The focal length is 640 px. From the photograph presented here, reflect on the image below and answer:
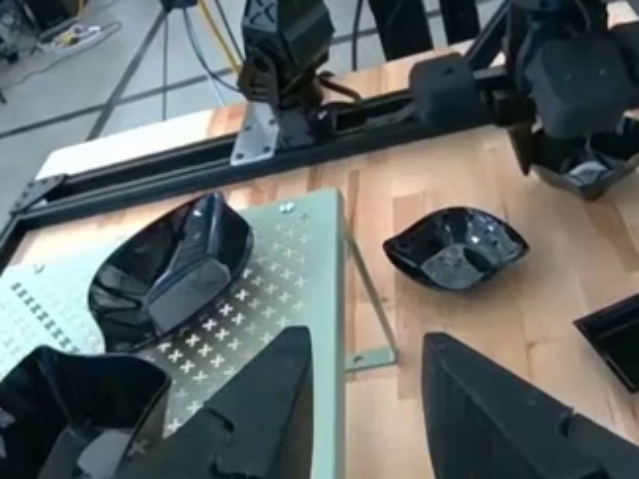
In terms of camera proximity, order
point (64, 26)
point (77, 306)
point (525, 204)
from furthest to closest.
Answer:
point (64, 26)
point (525, 204)
point (77, 306)

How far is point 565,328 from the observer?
43.0cm

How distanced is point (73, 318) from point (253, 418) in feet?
1.033

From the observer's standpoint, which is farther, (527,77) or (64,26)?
(64,26)

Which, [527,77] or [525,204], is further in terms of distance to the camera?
[525,204]

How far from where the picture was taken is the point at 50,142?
300.0cm

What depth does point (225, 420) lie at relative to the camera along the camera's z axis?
0.235 ft

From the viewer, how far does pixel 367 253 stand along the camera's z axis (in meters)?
0.548

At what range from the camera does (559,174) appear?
50.1cm

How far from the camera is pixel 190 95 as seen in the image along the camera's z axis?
287.4 cm

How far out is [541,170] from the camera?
20.50 inches

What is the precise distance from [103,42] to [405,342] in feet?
12.461

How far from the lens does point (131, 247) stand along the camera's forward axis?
34.4 centimetres

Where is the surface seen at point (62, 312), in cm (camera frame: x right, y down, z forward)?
(-14.9, 4.2, 36.5)

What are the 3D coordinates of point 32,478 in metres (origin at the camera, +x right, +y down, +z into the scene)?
(-0.126, 0.105, 0.275)

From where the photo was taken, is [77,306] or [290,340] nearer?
[290,340]

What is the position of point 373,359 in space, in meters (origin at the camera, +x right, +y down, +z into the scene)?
(0.039, 0.087, 0.460)

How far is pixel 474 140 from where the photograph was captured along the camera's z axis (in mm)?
612

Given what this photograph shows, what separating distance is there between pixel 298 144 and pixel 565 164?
271 millimetres

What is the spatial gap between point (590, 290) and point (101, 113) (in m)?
2.958

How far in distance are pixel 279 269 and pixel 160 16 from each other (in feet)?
12.440

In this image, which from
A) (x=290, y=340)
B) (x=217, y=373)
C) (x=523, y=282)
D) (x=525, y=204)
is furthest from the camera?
(x=525, y=204)

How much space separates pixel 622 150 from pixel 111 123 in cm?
275.4
